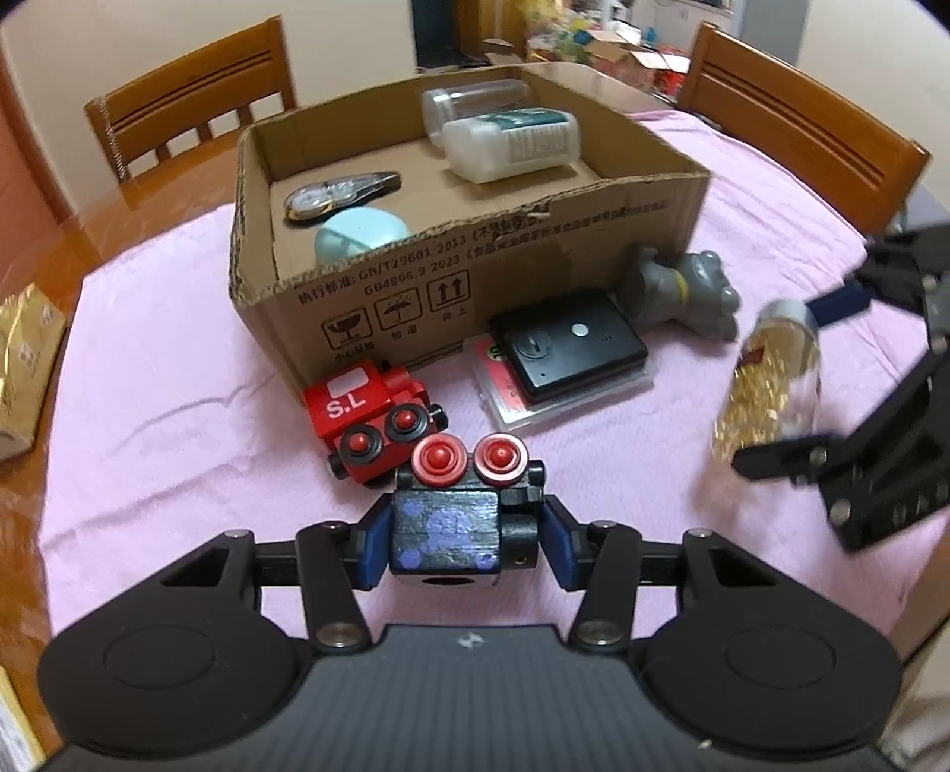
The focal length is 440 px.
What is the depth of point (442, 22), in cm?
279.0
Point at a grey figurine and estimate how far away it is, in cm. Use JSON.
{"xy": [690, 290], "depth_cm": 20.9}
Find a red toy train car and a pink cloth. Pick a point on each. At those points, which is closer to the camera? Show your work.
Red toy train car: at (371, 416), depth ≈ 17.9 cm
Pink cloth: at (179, 440), depth ≈ 20.3 cm
Compare the depths: 17.9 < 20.3
Answer: red toy train car
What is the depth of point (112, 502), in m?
0.182
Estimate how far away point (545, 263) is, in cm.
20.1
